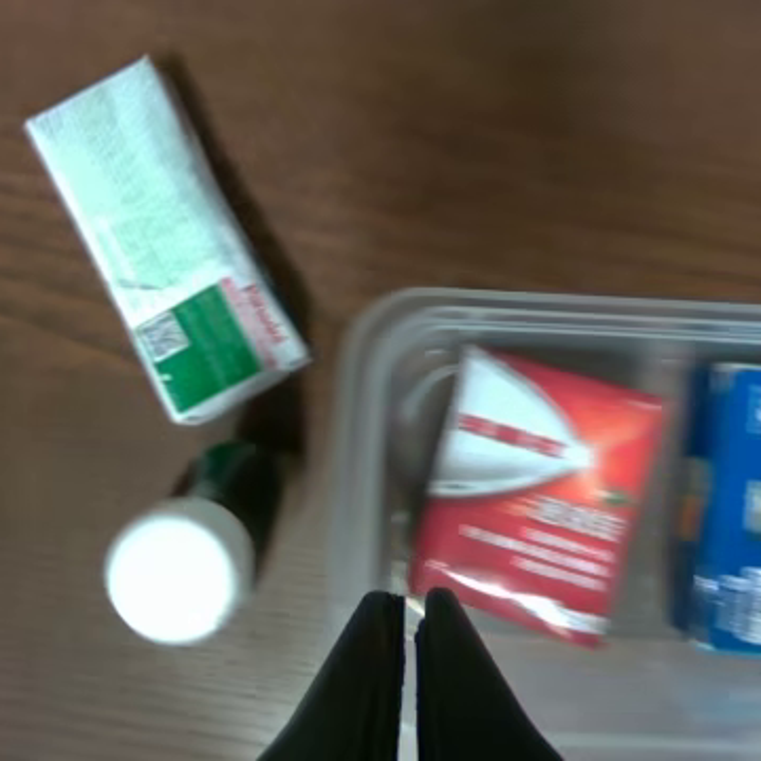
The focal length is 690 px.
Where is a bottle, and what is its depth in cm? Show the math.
Pixel: (187, 552)
Opposite edges: (162, 502), (251, 590)
Span in the image = sqrt((251 - 162)**2 + (590 - 502)**2) = 125 px
Actual span ~ 2.9 cm
Depth = focal length * actual span / span in the image = 690 * 2.9 / 125 = 16.0 cm
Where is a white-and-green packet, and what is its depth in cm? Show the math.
Pixel: (218, 347)
Opposite edges: (85, 89), (246, 398)
Span in the image = sqrt((246 - 85)**2 + (398 - 89)**2) = 348 px
Actual span ~ 12.0 cm
Depth = focal length * actual span / span in the image = 690 * 12.0 / 348 = 23.8 cm
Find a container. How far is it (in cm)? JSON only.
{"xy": [647, 698], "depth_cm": 26.7}
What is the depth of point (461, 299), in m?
0.265
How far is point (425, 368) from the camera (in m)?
0.265
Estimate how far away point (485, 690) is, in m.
0.065
